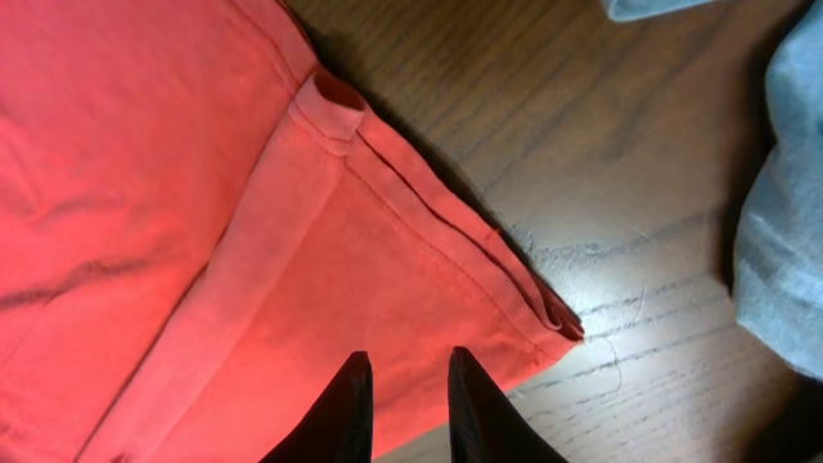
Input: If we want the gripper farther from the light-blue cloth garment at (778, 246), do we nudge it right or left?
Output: left
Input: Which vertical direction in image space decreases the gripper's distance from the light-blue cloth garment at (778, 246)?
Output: up
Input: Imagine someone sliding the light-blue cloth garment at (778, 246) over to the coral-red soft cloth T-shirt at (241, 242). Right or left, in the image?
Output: left
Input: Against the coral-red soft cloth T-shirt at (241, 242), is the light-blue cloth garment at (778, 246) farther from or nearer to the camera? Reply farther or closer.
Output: closer
